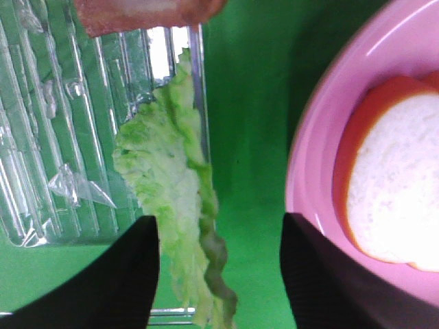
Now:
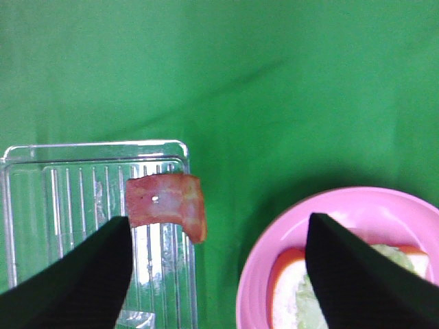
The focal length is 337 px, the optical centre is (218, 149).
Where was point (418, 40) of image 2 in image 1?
out of view
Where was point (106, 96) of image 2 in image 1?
out of view
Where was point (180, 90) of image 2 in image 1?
out of view
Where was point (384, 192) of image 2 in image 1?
out of view
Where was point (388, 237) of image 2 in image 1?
out of view
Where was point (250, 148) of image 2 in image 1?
out of view
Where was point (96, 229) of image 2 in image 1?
[26, 41]
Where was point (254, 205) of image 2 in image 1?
out of view
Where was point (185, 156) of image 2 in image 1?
out of view
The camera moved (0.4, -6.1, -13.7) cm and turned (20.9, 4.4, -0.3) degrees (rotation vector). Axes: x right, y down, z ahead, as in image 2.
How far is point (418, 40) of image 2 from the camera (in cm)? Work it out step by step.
In image 1: out of view, so can't triangulate
Depth ≈ 30.5 cm
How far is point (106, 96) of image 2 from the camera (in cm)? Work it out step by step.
In image 1: out of view, so can't triangulate
Depth ≈ 29.1 cm
